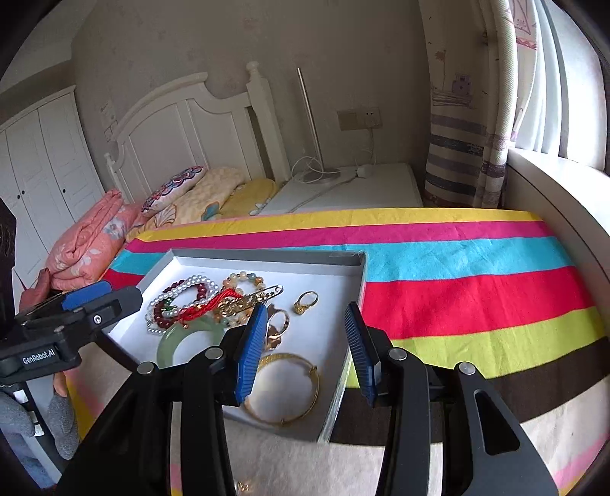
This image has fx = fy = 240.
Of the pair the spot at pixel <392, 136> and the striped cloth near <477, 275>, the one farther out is the spot at pixel <392, 136>.
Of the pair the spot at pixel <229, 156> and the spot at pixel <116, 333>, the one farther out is the spot at pixel <229, 156>.
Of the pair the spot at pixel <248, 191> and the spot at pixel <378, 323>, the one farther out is the spot at pixel <248, 191>.
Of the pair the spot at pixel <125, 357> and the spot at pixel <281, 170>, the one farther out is the spot at pixel <281, 170>.
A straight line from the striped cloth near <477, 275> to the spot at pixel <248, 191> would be 92 centimetres long.
